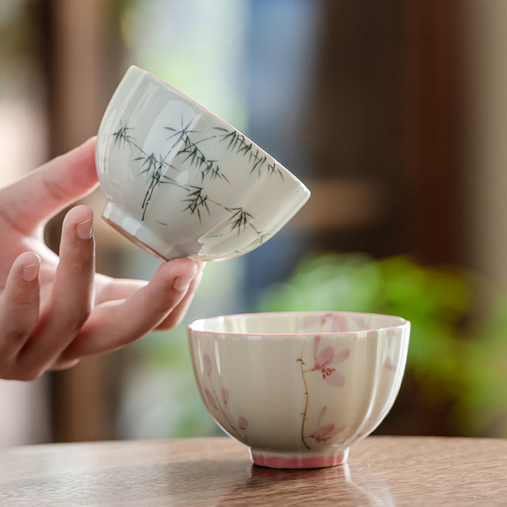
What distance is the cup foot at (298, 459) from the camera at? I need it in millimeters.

395

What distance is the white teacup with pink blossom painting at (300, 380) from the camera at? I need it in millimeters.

379

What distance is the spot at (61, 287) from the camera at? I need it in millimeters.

421

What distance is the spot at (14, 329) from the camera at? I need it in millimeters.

419

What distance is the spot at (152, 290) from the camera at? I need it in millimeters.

421

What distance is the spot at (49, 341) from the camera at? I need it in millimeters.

437

